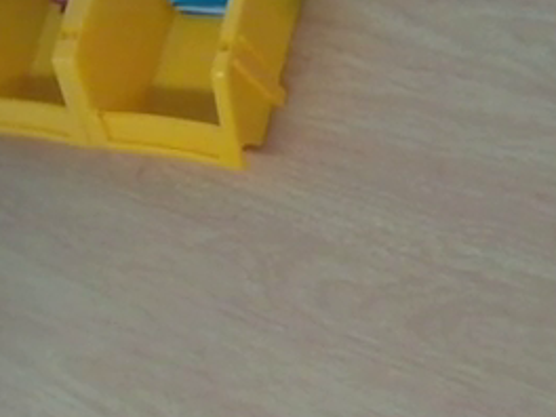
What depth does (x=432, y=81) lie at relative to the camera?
0.50 metres

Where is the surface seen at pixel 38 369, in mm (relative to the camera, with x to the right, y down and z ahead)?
(-166, 113, 575)

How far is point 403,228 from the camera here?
1.584 ft

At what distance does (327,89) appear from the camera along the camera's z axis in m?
0.53

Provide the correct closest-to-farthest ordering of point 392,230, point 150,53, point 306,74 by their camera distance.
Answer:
point 392,230 → point 306,74 → point 150,53

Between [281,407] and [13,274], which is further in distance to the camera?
[13,274]

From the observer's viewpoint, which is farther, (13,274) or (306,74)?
(13,274)

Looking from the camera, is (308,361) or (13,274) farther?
(13,274)

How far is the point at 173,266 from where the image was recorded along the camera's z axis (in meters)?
0.55

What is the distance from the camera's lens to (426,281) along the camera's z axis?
1.531 ft

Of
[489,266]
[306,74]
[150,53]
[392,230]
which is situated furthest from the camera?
[150,53]

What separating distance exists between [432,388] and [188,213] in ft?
0.67

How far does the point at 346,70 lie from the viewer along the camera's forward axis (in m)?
0.53

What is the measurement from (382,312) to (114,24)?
0.842ft

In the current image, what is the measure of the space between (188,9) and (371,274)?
0.23 meters

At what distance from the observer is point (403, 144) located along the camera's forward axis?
1.637ft

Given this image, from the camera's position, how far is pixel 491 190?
18.32 inches

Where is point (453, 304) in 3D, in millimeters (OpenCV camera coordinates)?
(98, 54, 456)

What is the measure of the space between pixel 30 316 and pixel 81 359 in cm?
5.7

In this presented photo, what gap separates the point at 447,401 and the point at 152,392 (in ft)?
0.64

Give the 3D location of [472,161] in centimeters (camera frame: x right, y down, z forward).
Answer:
(11.2, -2.6, 47.6)

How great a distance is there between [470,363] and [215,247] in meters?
0.18

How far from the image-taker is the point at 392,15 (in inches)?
20.84
